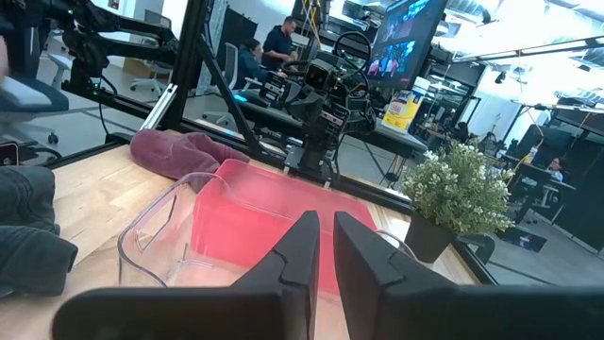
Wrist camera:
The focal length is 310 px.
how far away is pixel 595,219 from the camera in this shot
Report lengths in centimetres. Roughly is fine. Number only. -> 446
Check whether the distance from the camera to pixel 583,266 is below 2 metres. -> No.
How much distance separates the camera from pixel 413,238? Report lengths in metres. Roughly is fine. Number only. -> 0.58
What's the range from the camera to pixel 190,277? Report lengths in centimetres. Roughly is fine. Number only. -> 33
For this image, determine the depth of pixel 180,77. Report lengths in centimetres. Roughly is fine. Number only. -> 74
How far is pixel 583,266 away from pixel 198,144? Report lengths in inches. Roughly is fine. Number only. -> 214
